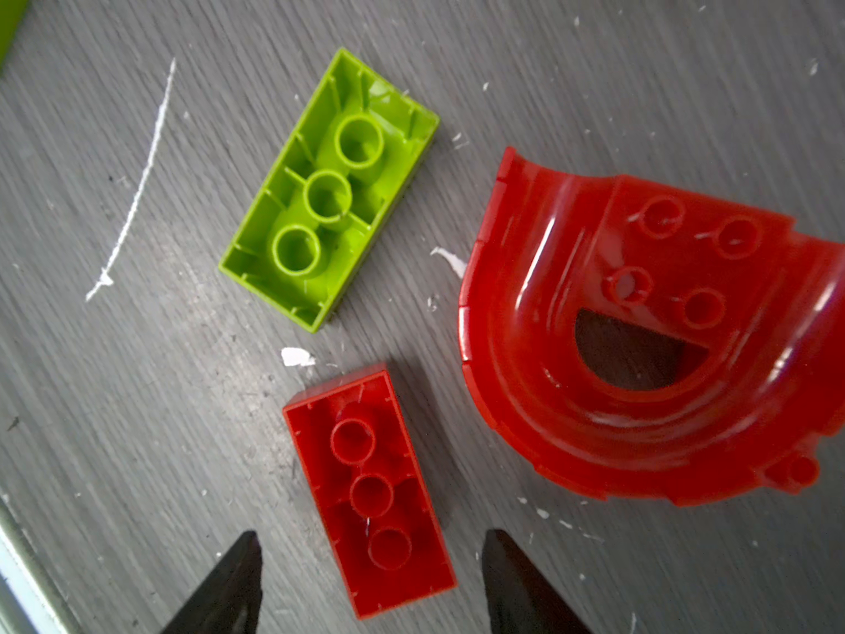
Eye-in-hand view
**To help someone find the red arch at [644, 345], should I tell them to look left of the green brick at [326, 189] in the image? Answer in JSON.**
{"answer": "no"}

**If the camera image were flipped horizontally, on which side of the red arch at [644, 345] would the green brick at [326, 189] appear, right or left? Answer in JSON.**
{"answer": "right"}

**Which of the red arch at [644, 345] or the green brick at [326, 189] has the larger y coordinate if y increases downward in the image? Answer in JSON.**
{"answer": "the red arch"}

